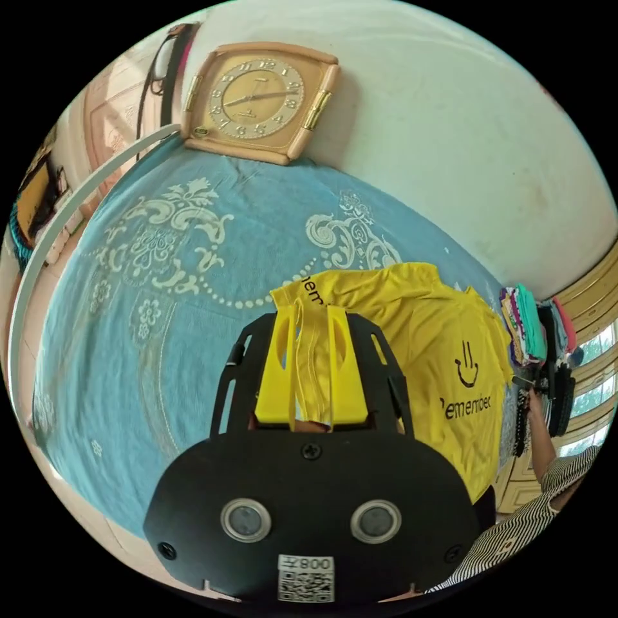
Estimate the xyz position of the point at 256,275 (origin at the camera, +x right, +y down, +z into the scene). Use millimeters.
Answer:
(-89, -62, 277)

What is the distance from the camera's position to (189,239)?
257 millimetres

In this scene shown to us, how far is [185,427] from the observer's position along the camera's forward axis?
173 mm

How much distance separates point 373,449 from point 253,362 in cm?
6.2

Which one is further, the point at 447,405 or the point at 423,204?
the point at 423,204

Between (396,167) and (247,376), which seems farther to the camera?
(396,167)

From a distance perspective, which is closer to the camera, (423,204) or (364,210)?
(364,210)

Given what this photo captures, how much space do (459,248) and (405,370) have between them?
0.685m

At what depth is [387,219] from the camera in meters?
0.463

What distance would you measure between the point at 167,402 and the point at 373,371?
0.838 ft

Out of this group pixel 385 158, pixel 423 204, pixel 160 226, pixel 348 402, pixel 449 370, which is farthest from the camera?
pixel 423 204

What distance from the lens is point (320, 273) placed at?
0.300 m

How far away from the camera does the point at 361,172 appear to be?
19.75 inches

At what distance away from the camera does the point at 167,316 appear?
0.211 meters

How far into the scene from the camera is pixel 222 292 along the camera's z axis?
25.0cm

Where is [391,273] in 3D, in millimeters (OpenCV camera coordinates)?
(165, -83, 350)

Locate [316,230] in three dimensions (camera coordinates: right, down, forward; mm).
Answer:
(9, -174, 352)

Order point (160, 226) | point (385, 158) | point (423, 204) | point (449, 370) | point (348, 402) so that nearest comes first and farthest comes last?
point (348, 402), point (160, 226), point (449, 370), point (385, 158), point (423, 204)

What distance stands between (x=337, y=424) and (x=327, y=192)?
506 mm

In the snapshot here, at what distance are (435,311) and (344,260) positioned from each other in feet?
0.825

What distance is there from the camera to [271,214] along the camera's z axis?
1.084 ft

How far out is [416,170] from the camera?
1.438 ft

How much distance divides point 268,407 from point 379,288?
0.318 meters
